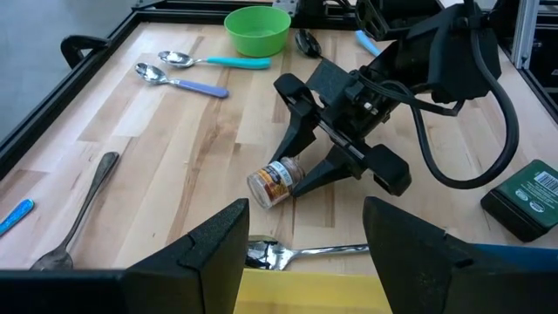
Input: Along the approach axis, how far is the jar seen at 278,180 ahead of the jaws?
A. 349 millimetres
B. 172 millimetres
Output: B.
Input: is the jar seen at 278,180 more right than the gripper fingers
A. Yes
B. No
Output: B.
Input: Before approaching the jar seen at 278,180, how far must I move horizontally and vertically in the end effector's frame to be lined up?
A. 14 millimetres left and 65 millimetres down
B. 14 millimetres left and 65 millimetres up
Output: A.
